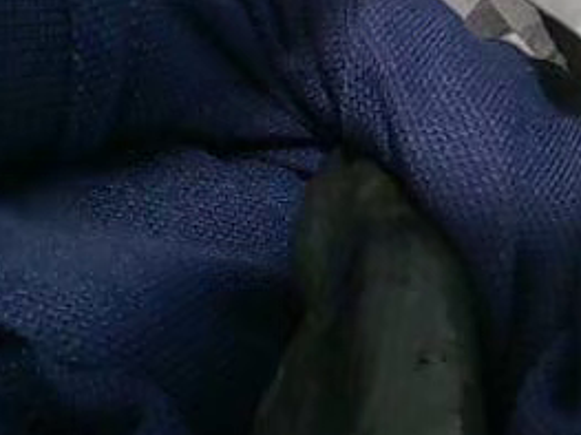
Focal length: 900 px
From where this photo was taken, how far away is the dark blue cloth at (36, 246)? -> About 8.2 cm.
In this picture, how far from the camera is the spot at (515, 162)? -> Maybe 6.9 cm.
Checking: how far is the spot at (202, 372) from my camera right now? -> Its depth is about 8.2 cm.
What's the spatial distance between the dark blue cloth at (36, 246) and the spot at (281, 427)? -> Roughly 3.1 cm.
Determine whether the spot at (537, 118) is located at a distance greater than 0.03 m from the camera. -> yes
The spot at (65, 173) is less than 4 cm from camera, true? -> no
